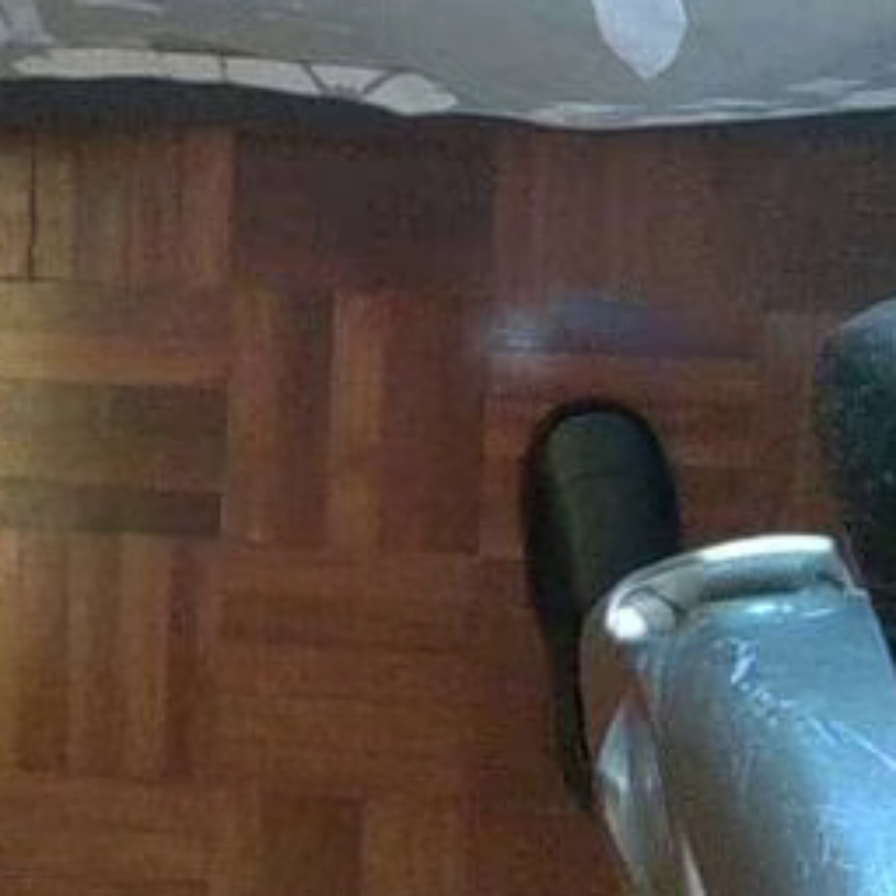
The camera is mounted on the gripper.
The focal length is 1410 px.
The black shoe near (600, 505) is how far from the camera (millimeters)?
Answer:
645
